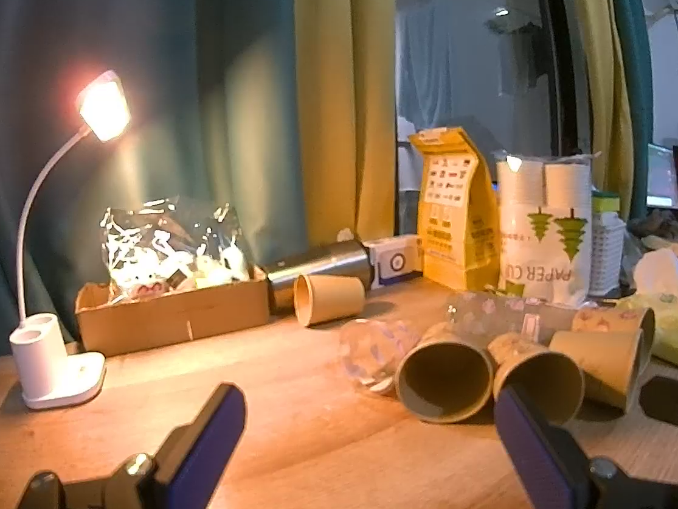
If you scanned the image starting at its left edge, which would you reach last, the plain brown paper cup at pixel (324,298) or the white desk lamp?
The plain brown paper cup.
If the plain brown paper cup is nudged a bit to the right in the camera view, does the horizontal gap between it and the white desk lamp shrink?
No.
